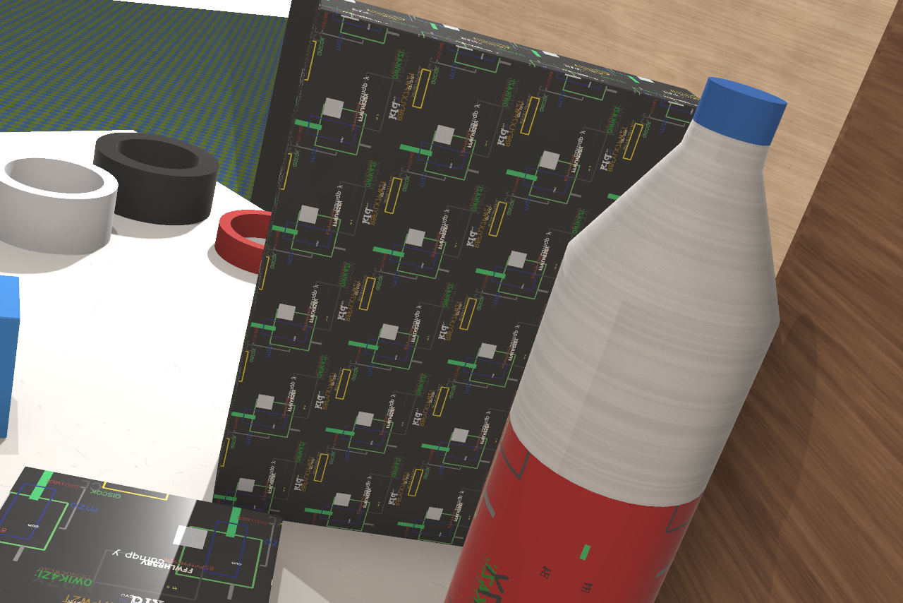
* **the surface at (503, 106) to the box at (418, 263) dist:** 9.0 centimeters.
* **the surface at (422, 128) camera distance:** 47.4 centimeters.
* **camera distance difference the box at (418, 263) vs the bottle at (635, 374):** 14.1 centimeters.
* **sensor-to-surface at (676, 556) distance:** 43.9 centimeters.
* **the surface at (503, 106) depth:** 47.5 centimeters.
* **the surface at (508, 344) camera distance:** 53.1 centimeters.
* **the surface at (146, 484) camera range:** 55.8 centimeters.
